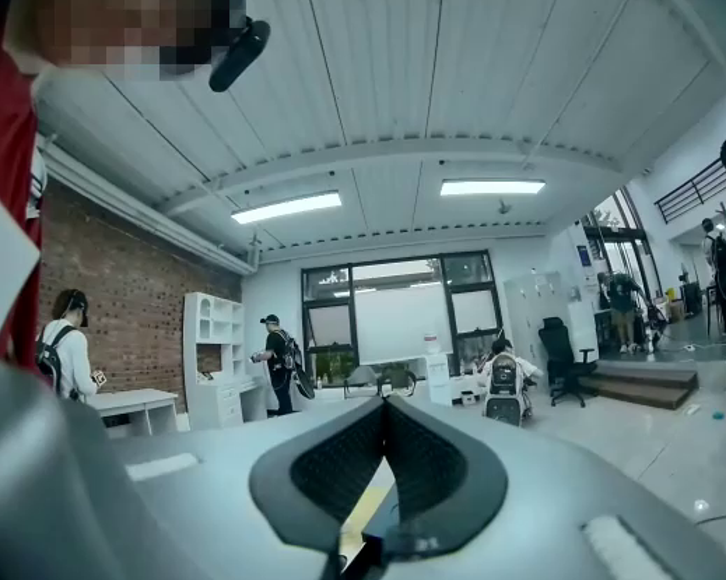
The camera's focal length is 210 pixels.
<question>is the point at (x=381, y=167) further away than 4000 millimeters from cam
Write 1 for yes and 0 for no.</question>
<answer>0</answer>
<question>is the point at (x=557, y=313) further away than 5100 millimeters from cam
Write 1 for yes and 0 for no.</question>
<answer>0</answer>
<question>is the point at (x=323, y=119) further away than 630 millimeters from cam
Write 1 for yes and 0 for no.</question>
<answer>1</answer>
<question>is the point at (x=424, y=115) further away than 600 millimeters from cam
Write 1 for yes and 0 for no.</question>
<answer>1</answer>
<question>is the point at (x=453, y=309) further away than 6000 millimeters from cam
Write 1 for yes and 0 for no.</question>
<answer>0</answer>
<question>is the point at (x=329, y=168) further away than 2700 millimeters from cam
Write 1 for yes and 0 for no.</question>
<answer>0</answer>
